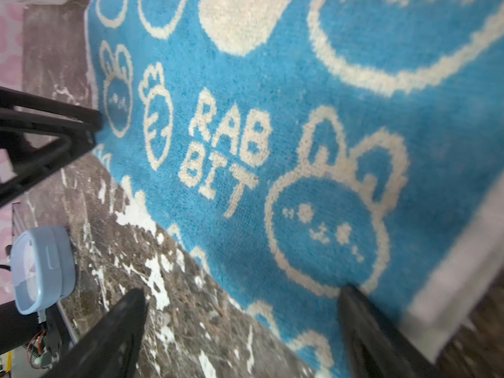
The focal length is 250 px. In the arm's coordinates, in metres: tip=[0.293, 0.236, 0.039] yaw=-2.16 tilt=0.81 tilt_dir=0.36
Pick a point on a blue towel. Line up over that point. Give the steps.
Blue towel: at (342, 133)
Where the gripper would land: (274, 276)
Offset right in the image ≈ 0.031 m
Offset up in the image ≈ 0.060 m
Image right, in the arm's axes = (cos(yaw), sin(yaw)) = (cos(-2.16), sin(-2.16)) = (-0.556, -0.831)
Image up, in the arm's axes = (-sin(yaw), cos(yaw)) = (0.831, -0.556)
Move = offset right * image right + offset up * image up = 0.031 * (-0.556, -0.831) + 0.060 * (0.831, -0.556) = (0.033, -0.059) m
Target = tip + move = (0.293, 0.236) + (0.033, -0.059) = (0.326, 0.177) m
Distance to move = sqrt(0.033^2 + (-0.059)^2) = 0.068 m
Lined up before moving (within 0.02 m)? 0.068 >= 0.02, so no
